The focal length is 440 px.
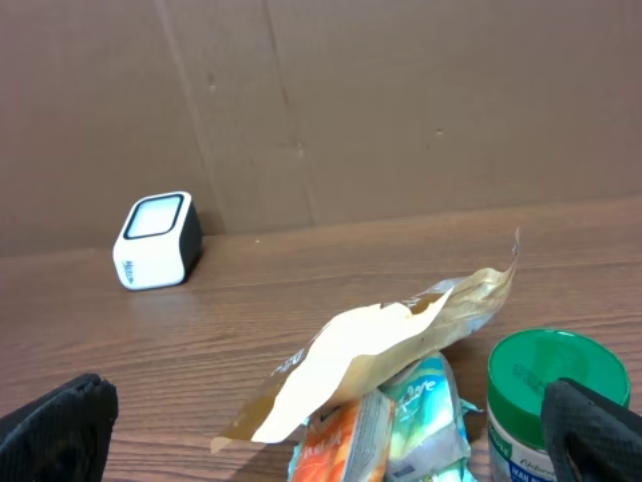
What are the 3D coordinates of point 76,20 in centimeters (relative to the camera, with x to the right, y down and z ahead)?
(-33.1, -29.9, 59.6)

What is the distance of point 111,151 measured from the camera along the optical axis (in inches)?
26.96

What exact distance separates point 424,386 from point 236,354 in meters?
0.219

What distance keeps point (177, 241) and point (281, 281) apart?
14.4 cm

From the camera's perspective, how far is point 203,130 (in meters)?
0.633

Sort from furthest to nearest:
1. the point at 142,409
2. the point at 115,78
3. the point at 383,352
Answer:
the point at 115,78
the point at 142,409
the point at 383,352

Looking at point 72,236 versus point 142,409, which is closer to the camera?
point 142,409

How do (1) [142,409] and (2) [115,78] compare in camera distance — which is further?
(2) [115,78]

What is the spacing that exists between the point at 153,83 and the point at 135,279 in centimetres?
27.4

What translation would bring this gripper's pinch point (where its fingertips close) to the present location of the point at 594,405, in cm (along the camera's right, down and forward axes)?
(4.6, -0.5, -1.9)

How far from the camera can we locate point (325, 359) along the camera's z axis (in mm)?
204

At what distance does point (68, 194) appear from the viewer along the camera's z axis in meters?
0.745

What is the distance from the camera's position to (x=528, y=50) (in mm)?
495

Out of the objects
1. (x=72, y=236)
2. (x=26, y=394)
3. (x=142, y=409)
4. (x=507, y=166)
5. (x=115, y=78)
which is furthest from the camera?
(x=72, y=236)

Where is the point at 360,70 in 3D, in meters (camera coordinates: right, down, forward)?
(0.051, -0.216, 0.547)

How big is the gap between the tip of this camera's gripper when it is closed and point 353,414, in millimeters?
140

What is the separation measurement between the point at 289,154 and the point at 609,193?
17.05 inches

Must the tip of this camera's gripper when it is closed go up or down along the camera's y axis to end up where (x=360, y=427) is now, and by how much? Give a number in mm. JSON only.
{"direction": "down", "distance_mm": 61}

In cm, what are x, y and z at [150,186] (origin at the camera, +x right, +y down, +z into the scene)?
(-27.1, -8.6, 70.0)

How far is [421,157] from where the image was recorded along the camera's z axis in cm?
58.3

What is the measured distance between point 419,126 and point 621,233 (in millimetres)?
268

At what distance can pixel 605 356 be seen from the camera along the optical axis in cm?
21.5

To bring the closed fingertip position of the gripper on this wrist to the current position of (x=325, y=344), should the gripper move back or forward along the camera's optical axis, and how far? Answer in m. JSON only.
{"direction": "forward", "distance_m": 0.123}

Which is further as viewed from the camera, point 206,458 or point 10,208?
point 10,208

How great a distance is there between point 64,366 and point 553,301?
486 mm

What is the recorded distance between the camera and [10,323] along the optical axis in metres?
0.568

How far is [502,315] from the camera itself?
1.266 feet
